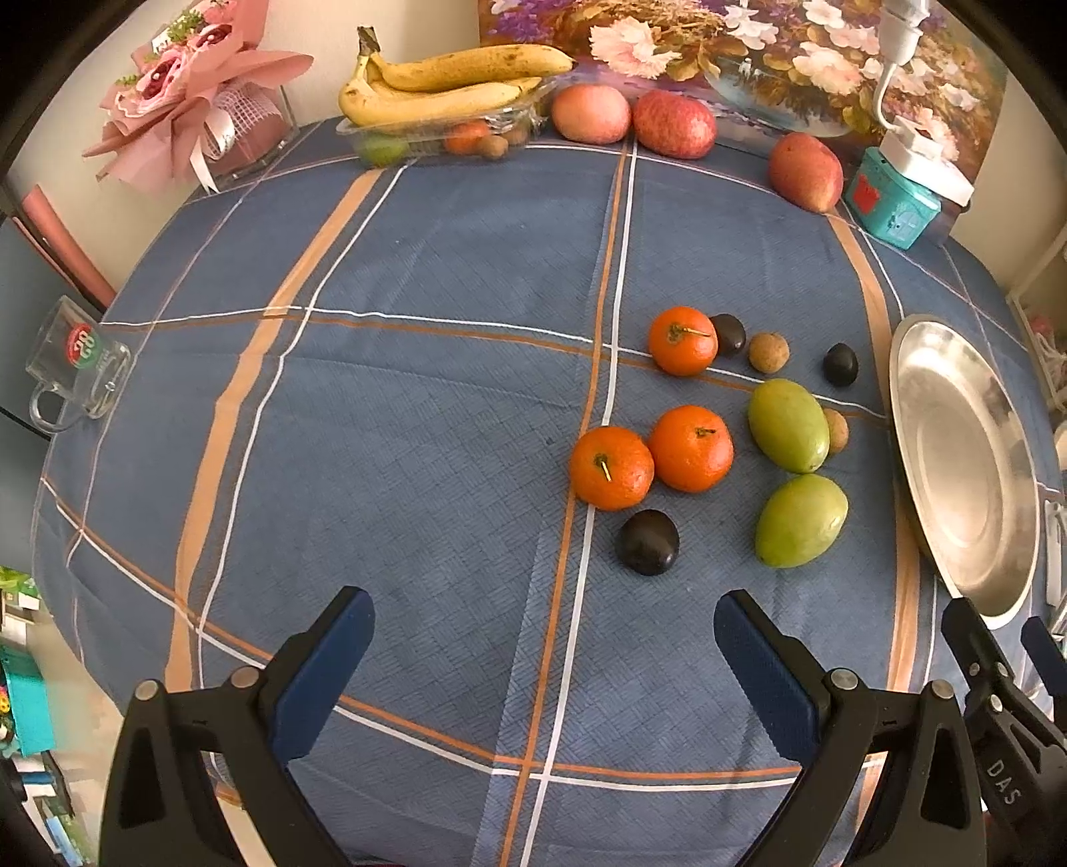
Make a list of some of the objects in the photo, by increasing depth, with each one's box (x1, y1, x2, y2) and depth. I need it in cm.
1. green oval fruit: [755, 474, 848, 568], 15.1 cm
2. black round fruit: [616, 510, 680, 576], 16.5 cm
3. green oval fruit: [748, 379, 830, 474], 16.7 cm
4. black round fruit: [822, 343, 859, 387], 19.5 cm
5. black round fruit: [711, 313, 747, 356], 19.9 cm
6. clear plastic container: [337, 83, 553, 167], 26.2 cm
7. green oval fruit: [359, 133, 409, 168], 27.0 cm

